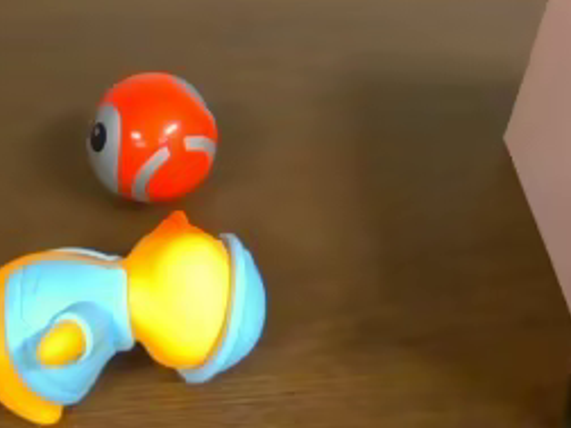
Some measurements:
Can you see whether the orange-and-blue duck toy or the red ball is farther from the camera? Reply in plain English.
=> The red ball is further.
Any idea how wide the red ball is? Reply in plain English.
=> The red ball: about 5.4 cm.
